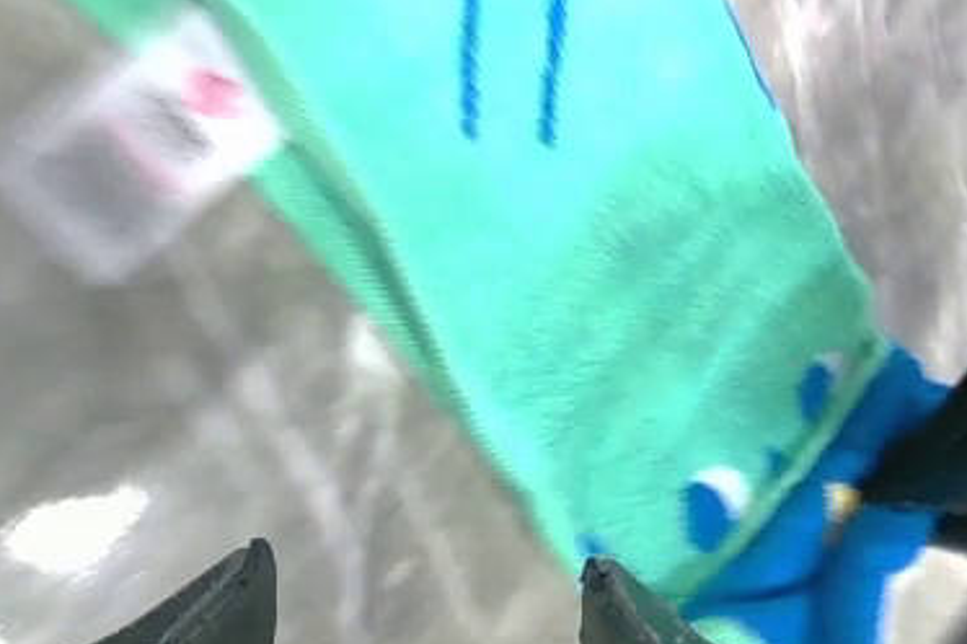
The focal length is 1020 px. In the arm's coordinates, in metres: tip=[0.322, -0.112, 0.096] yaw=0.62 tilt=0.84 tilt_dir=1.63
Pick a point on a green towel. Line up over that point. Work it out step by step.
Green towel: pixel (541, 166)
Where the gripper would land: (240, 467)
Error right in the image ≈ 0.077 m
Error up in the image ≈ 0.067 m
Image right, in the arm's axes = (cos(yaw), sin(yaw)) = (cos(0.62), sin(0.62)) = (0.814, 0.581)
Image up, in the arm's axes = (-sin(yaw), cos(yaw)) = (-0.581, 0.814)
Move = error right · image right + error up · image up = 0.077 · (0.814, 0.581) + 0.067 · (-0.581, 0.814) = (0.024, 0.099) m
Goal = tip + move = (0.322, -0.112) + (0.024, 0.099) = (0.346, -0.013) m
Distance to move = √(0.024² + 0.099²) = 0.102 m
Lined up already (within 0.02 m)? 0.102 ≥ 0.02, so no
